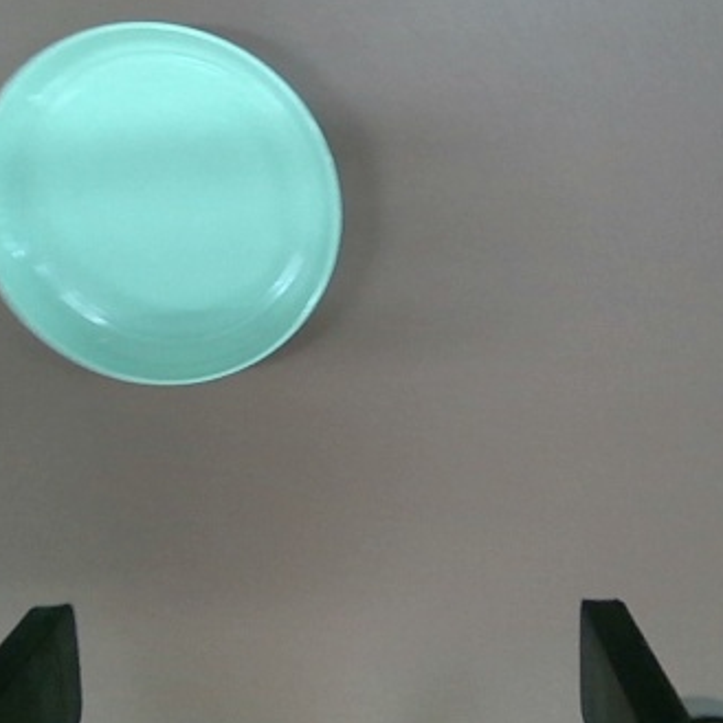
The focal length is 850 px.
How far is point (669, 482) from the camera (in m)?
0.53
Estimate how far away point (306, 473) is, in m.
0.53
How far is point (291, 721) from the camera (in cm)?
58.9
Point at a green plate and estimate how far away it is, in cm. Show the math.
Pixel: (157, 194)
Edges: (154, 25), (154, 383)
Span in the image = 383 - 25 = 358 px
True span ≈ 19.6 cm
Depth = focal length · true span / span in the image = 850 · 19.6 / 358 = 46.5 cm
